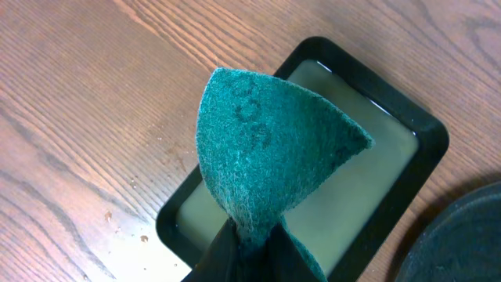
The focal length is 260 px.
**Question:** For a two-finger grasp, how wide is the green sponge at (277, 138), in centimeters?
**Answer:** Close to 4.9 centimeters.

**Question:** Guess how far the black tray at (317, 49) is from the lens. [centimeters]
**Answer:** I'd say 30.3 centimeters.

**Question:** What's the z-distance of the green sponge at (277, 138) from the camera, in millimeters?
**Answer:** Approximately 84 millimeters.

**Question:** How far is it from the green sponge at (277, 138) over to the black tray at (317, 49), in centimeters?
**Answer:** That's roughly 25.4 centimeters.

